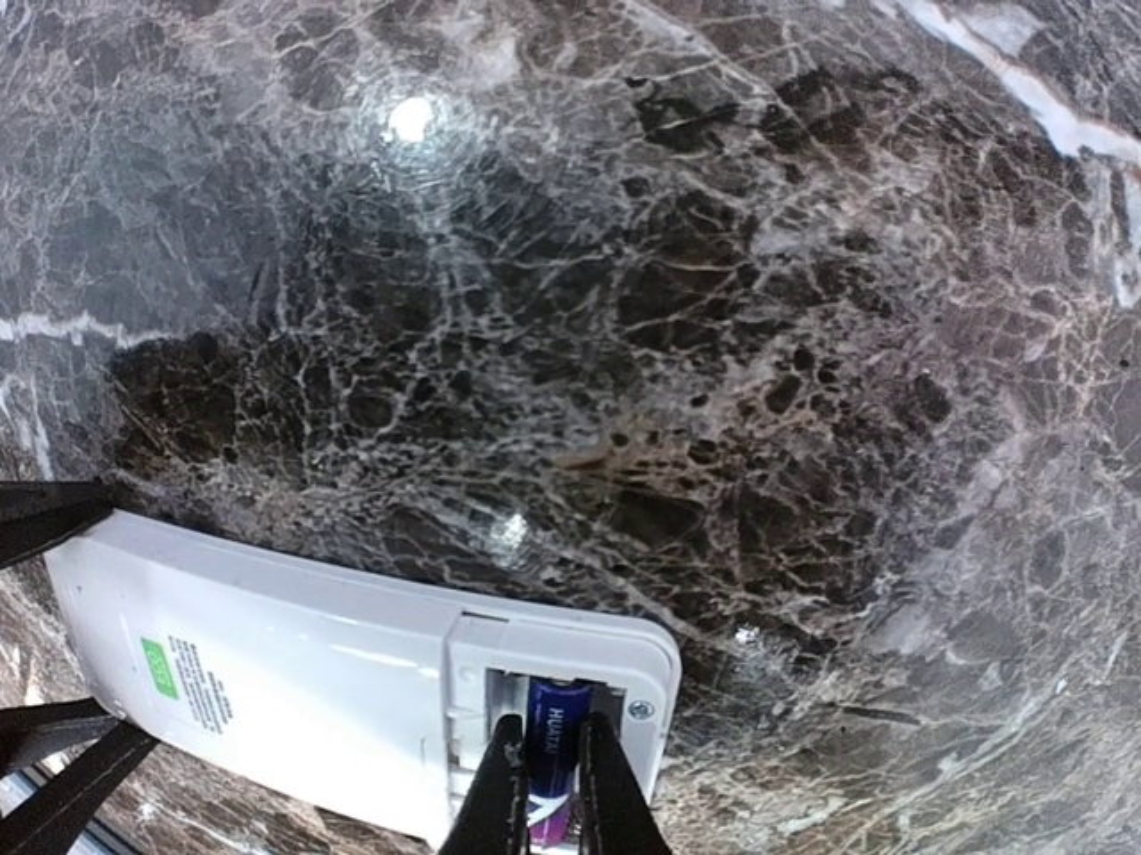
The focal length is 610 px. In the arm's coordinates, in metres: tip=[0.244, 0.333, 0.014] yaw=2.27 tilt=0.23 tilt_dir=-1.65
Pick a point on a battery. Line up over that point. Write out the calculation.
Battery: pixel (557, 704)
Where the gripper would land: (556, 739)
Gap right in the image ≈ 0.000 m
Gap up in the image ≈ 0.013 m
Image right, in the arm's axes = (cos(yaw), sin(yaw)) = (cos(2.27), sin(2.27)) = (-0.644, 0.765)
Image up, in the arm's axes = (-sin(yaw), cos(yaw)) = (-0.765, -0.644)
Move = gap right × image right + gap up × image up = 0.000 × (-0.644, 0.765) + 0.013 × (-0.765, -0.644) = (-0.010, -0.008) m
New position = tip + move = (0.244, 0.333) + (-0.010, -0.008) = (0.234, 0.325) m
Distance to move = √((-0.010)² + (-0.008)²) = 0.013 m
Lined up before the move (within 0.02 m)? 0.013 < 0.02, so yes
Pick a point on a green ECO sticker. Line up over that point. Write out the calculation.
Green ECO sticker: pixel (155, 658)
Where the gripper would land: (556, 739)
Gap right in the image ≈ -0.082 m
Gap up in the image ≈ 0.004 m
Image right, in the arm's axes = (cos(yaw), sin(yaw)) = (cos(2.27), sin(2.27)) = (-0.644, 0.765)
Image up, in the arm's axes = (-sin(yaw), cos(yaw)) = (-0.765, -0.644)
Move = gap right × image right + gap up × image up = -0.082 × (-0.644, 0.765) + 0.004 × (-0.765, -0.644) = (0.050, -0.065) m
New position = tip + move = (0.244, 0.333) + (0.050, -0.065) = (0.294, 0.268) m
Distance to move = √(0.050² + (-0.065)²) = 0.082 m
Lined up before the move (within 0.02 m)? 0.082 ≥ 0.02, so no
